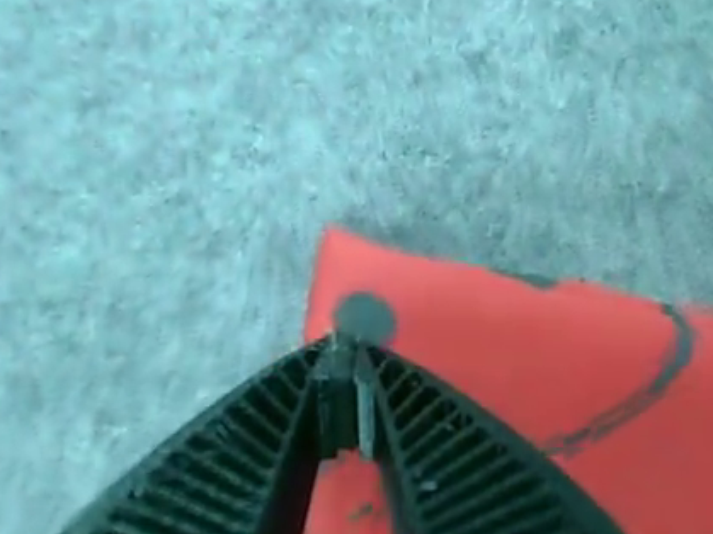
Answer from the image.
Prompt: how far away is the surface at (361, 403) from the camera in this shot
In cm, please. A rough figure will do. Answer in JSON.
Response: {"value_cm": 12}

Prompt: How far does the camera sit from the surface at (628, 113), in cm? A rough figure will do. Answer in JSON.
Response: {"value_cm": 14}

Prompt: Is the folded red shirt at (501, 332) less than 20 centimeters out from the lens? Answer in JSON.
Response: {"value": true}

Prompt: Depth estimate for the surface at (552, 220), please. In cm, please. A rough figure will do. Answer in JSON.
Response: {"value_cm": 14}

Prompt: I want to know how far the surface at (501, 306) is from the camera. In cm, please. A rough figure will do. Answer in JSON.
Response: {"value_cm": 13}

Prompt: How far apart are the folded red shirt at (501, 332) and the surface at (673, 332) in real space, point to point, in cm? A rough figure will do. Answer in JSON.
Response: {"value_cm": 3}

